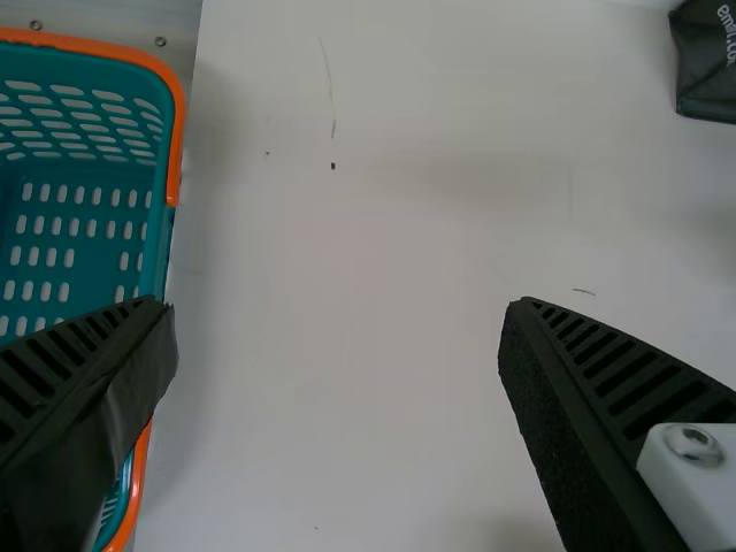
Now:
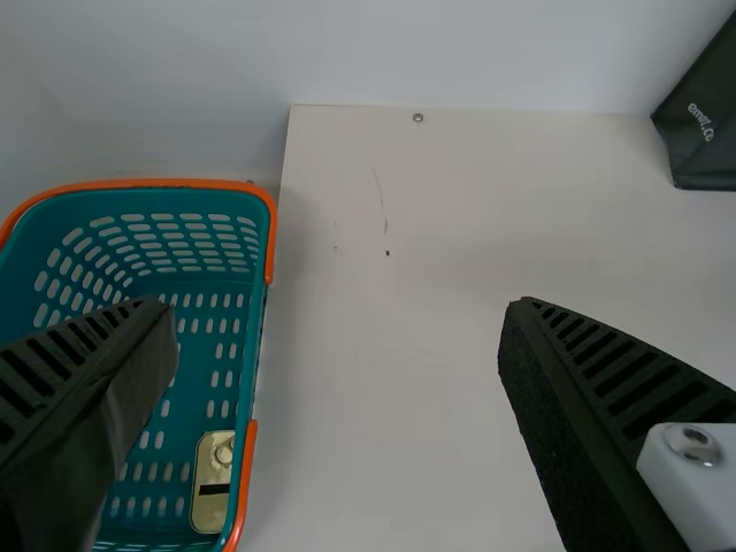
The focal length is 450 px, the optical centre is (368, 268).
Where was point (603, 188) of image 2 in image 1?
[596, 104]
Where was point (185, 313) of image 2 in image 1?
[79, 211]
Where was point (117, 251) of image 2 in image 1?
out of view
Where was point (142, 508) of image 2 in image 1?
hidden
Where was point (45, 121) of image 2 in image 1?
out of view
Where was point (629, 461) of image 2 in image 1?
on the gripper
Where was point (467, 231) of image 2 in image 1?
[432, 144]
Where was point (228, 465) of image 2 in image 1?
hidden
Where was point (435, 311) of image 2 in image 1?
[383, 242]
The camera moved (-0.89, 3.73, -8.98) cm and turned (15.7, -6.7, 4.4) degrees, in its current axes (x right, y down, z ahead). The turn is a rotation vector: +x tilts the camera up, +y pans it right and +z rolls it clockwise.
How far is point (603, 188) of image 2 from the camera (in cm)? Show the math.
In image 1: (596, 104)
Lens distortion: small
Corrected for the turn = (596, 104) rotated by (-15.7, 6.7, -4.4) degrees = (640, 209)
Parallax in x = 640 - 603 = 37 px
Pixels from centre = 640 - 368 = 272 px
Depth = (focal length · move right - pixels from centre · move ahead) / parallax = (450 · (-0.89) - 272 · (-8.98)) / 37 = (-400.5 - (-2442.56)) / 37 = 2042.06 / 37 = 55.2 cm
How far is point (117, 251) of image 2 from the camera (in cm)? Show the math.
In image 1: out of view, so can't triangulate
Depth by eye ≈ 54.8 cm
